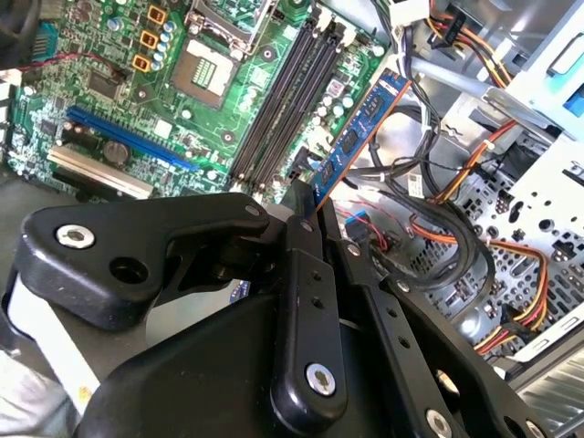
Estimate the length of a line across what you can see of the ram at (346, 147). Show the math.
True size ≈ 5.5 cm
Edge pixels: (314, 191), (398, 76)
Size in the image = √((398 - 314)² + (191 - 76)²) = 142 px
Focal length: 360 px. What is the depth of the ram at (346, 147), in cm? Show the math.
Depth = focal length × true size / size in the image = 360 × 5.5 / 142 = 13.9 cm
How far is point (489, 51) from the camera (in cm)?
27.5
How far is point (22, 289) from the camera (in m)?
0.069
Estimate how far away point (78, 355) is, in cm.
6.1
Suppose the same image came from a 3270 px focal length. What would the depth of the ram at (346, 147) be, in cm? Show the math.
Depth = focal length × true size / size in the image = 3270 × 5.5 / 142 = 126.7 cm
